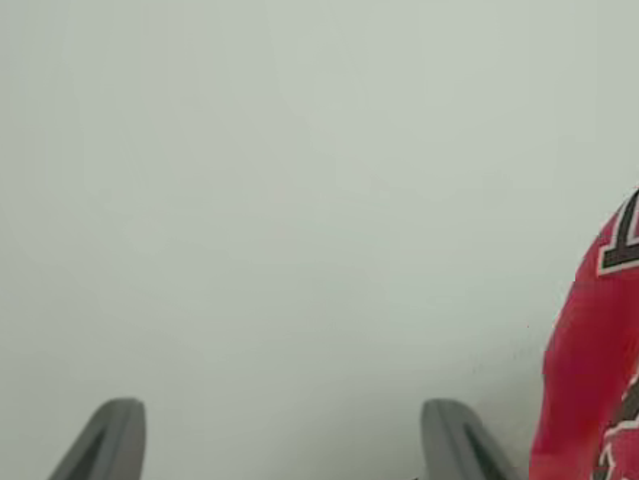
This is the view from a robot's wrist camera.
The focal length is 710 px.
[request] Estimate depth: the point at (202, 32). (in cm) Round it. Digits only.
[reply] 68
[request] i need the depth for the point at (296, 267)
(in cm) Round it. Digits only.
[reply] 79
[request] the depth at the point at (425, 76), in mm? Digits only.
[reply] 843
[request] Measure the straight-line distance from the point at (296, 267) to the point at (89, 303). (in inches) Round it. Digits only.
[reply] 9
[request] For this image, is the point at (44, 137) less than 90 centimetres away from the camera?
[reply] Yes.
